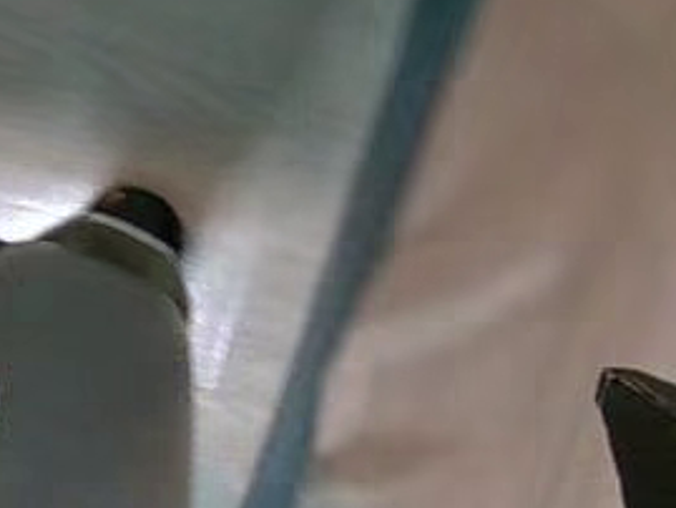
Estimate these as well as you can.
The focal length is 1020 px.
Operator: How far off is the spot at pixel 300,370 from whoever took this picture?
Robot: The depth is 604 mm.
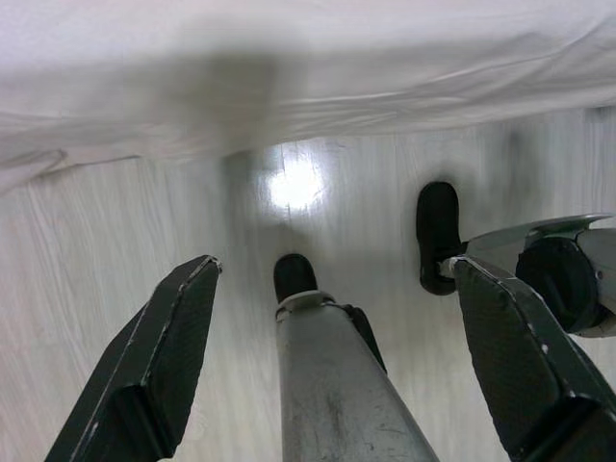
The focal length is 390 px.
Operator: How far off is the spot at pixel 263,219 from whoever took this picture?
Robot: The depth is 673 mm.
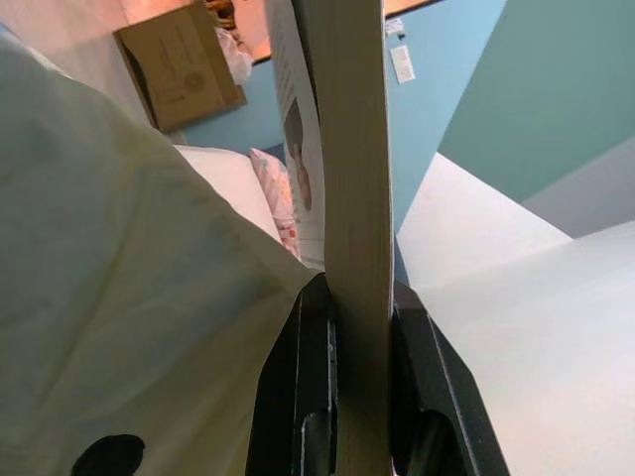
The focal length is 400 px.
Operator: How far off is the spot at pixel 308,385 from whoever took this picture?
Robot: The depth is 67 mm.
